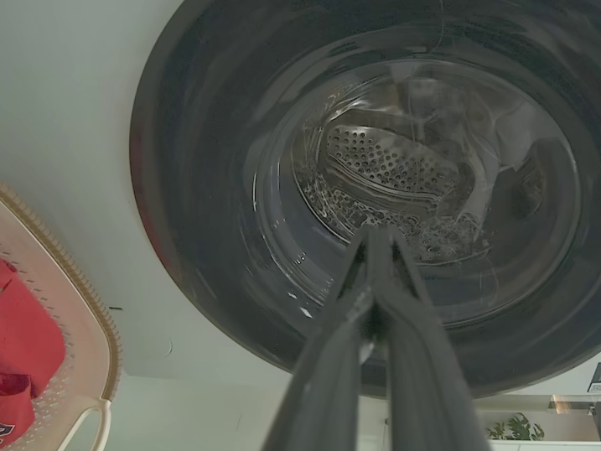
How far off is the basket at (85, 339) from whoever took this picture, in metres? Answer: 0.467 m
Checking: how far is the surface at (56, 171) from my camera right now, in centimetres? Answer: 43.9 cm
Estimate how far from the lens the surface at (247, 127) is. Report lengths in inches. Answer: 13.9 in
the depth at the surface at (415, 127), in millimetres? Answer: 348 mm
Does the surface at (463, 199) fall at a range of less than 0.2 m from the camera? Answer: No
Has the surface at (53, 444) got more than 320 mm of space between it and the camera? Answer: Yes
